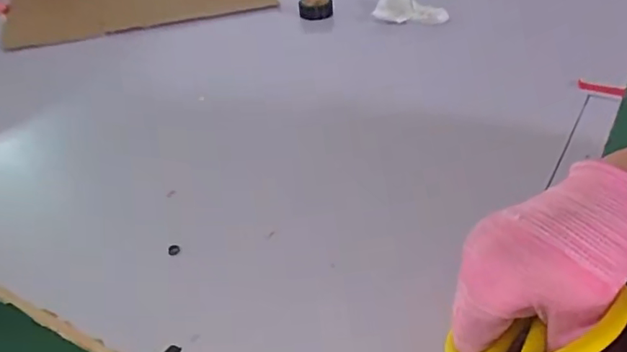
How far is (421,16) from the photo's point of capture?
0.713m

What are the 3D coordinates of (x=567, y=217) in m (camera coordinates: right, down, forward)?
(0.124, 0.020, 0.265)

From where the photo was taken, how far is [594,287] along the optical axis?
25.9 centimetres

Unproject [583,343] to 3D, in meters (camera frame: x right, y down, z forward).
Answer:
(0.124, 0.077, 0.248)

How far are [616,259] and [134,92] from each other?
67.5 centimetres

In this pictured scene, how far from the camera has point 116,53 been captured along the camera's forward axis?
2.483ft

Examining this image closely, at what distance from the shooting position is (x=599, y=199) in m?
0.265

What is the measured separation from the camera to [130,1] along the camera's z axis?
3.548 ft

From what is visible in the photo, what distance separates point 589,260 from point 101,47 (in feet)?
2.216

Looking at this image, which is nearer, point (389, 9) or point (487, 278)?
point (487, 278)

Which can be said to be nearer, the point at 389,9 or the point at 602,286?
the point at 602,286

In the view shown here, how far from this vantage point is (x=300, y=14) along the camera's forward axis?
2.404 feet

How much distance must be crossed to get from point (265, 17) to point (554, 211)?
0.560 meters

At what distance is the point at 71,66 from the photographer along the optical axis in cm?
76.0

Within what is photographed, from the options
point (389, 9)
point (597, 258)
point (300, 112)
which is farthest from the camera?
point (300, 112)

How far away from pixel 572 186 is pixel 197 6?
98.3cm

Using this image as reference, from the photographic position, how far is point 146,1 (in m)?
1.099

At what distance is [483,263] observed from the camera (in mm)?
273

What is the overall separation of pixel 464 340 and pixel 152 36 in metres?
0.613

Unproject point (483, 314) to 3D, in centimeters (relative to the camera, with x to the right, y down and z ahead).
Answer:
(8.4, 6.8, 26.8)

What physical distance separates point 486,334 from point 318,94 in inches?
22.18

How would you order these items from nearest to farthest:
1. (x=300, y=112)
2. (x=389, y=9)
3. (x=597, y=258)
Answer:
(x=597, y=258) → (x=389, y=9) → (x=300, y=112)

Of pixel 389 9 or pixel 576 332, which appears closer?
pixel 576 332
